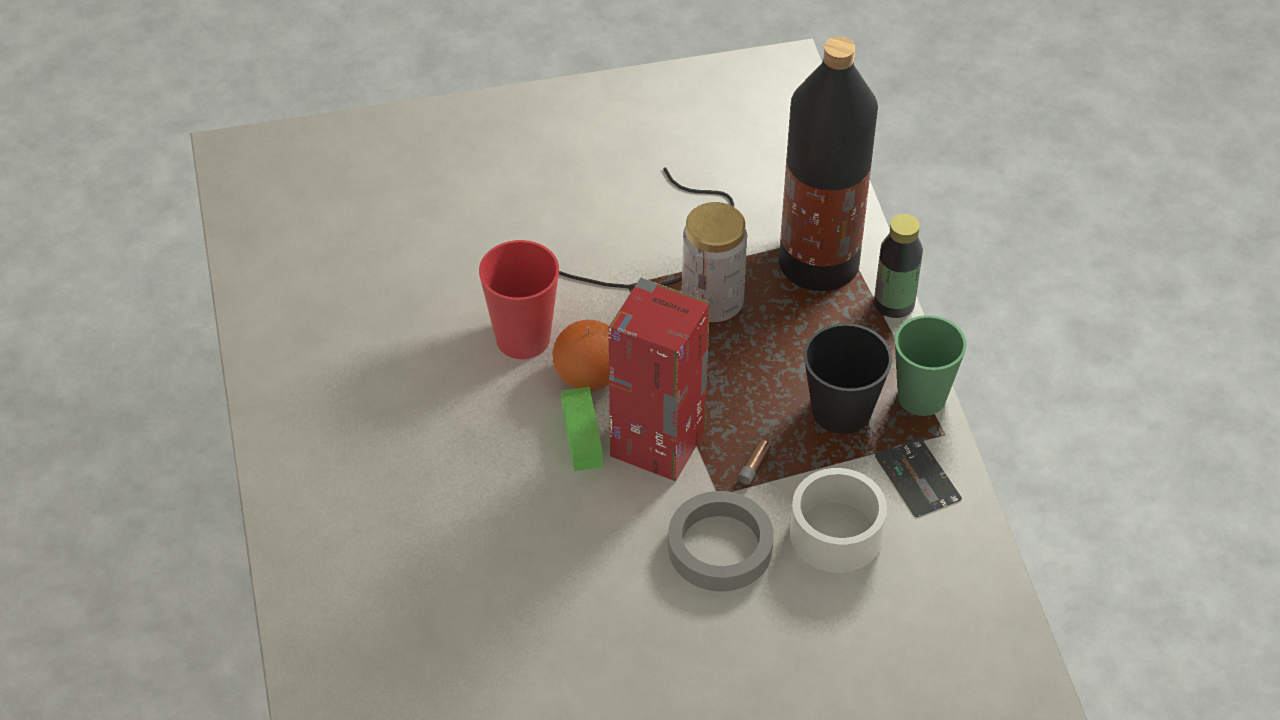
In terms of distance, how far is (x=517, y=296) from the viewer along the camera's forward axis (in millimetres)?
2345

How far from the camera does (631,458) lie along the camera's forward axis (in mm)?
2238

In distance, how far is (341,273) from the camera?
2.411 m

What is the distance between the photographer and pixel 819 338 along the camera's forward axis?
2250 mm

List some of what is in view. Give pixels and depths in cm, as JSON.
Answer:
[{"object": "cup", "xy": [927, 362], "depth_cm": 229.9}]

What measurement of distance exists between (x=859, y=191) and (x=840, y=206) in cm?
2.5

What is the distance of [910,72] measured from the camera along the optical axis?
365.6cm

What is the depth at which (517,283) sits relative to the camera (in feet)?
7.653

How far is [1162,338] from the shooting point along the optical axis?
3293mm

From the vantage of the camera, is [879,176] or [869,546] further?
[879,176]

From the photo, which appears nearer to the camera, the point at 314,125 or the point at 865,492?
the point at 865,492

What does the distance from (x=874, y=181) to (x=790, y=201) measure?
1.200m

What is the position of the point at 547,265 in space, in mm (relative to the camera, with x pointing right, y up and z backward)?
(-95, 97, -2299)

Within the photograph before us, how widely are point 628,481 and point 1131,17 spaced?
1860 millimetres

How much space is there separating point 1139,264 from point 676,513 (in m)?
1.437

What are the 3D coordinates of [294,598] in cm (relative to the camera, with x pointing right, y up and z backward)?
(-33.2, -22.9, -214.4)

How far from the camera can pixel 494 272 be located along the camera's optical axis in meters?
2.305

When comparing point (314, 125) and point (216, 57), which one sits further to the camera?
point (216, 57)
